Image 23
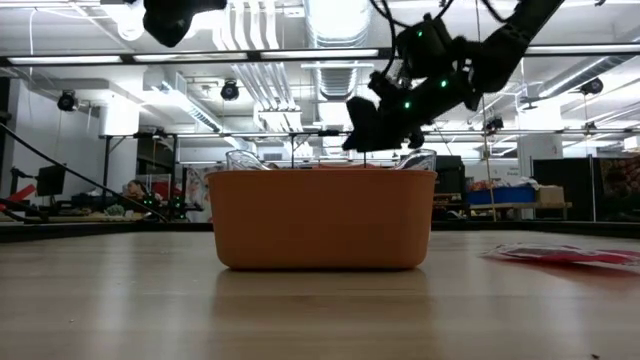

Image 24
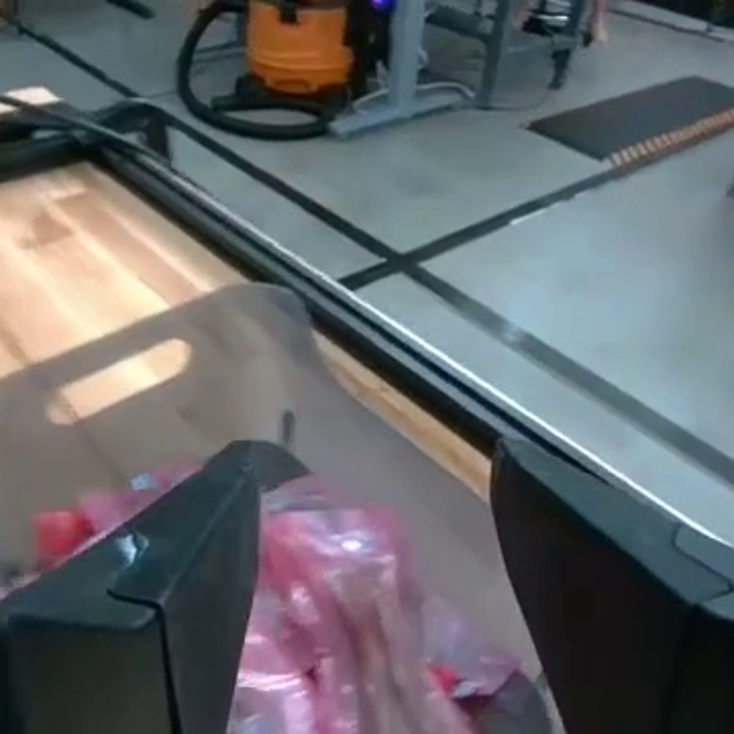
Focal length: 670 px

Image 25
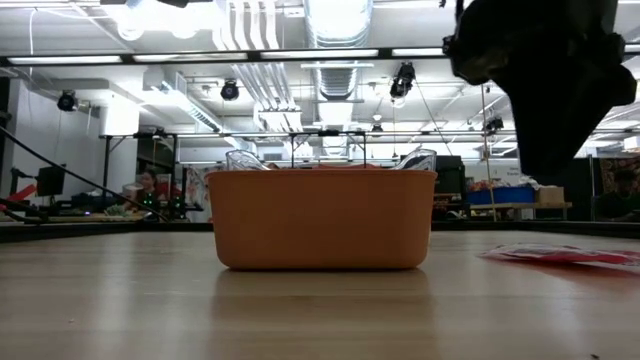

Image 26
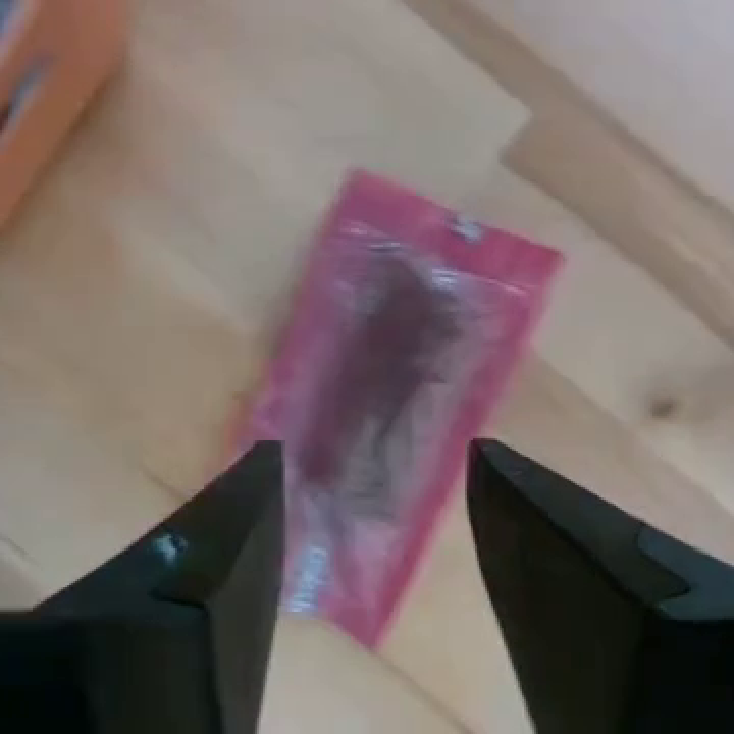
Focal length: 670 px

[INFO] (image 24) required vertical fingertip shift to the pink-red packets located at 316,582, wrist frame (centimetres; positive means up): -9.2
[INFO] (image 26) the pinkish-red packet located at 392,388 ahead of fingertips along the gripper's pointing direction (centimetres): 5.8
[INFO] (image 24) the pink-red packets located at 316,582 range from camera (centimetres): 22.4
